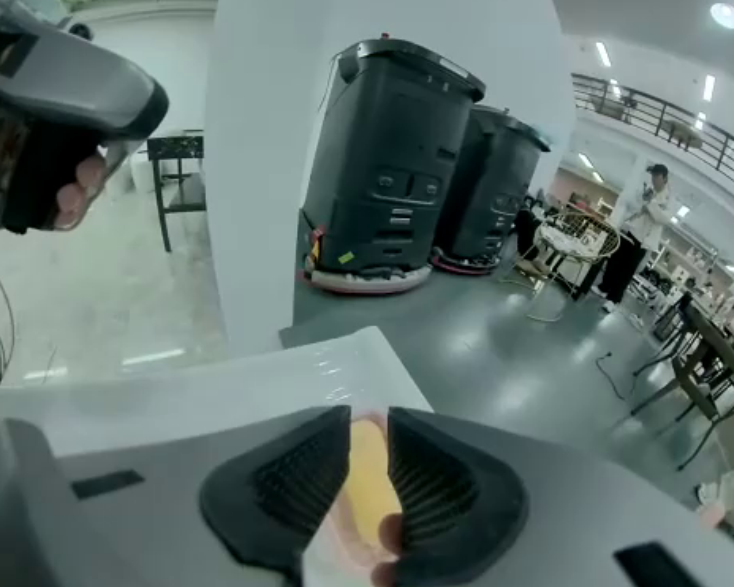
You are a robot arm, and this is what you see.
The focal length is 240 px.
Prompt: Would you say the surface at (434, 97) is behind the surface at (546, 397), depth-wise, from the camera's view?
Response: no

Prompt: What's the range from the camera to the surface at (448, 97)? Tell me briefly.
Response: 28.4 inches or so.

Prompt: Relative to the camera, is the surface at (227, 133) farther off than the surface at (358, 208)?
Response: no

